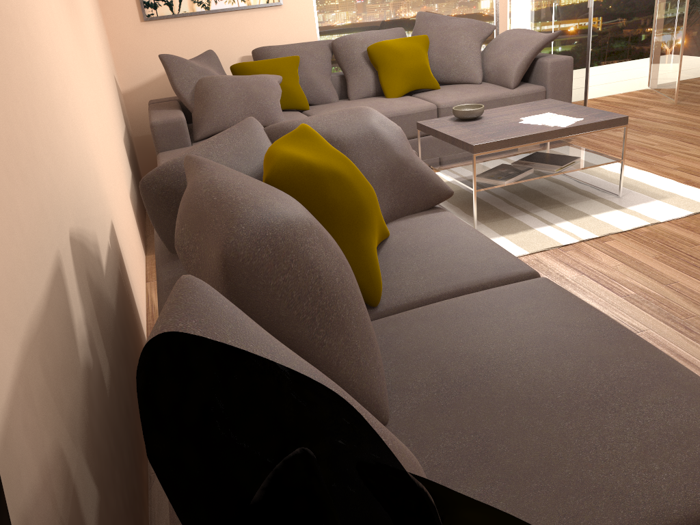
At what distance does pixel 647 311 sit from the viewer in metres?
2.80

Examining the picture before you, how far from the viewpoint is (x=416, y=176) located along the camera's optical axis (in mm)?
2686

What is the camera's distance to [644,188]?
13.9ft

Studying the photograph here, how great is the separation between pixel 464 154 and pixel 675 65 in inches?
135

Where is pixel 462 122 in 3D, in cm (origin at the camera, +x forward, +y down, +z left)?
(420, -97, -78)

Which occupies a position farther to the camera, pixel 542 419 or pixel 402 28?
pixel 402 28

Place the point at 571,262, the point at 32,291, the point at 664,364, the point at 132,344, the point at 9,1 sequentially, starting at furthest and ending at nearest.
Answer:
1. the point at 571,262
2. the point at 132,344
3. the point at 9,1
4. the point at 664,364
5. the point at 32,291

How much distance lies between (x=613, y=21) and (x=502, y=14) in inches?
196

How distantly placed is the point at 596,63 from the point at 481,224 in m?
8.05

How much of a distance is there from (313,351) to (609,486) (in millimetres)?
658

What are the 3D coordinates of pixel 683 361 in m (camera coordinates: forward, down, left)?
(2.43, 0.40, -1.34)

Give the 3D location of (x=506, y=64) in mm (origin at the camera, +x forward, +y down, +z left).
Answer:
(5204, -1699, -1347)

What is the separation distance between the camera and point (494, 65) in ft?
17.5

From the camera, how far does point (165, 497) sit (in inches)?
80.8

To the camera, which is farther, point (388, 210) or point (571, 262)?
point (571, 262)

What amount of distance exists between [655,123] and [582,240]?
3013mm

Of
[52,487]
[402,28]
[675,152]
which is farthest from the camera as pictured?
[402,28]

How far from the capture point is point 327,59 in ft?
18.2

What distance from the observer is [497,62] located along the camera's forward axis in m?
5.29

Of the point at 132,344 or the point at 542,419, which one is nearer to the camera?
the point at 542,419

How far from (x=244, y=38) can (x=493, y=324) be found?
4.76 m

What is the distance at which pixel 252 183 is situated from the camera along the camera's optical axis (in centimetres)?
155

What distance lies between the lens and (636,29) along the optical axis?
403 inches
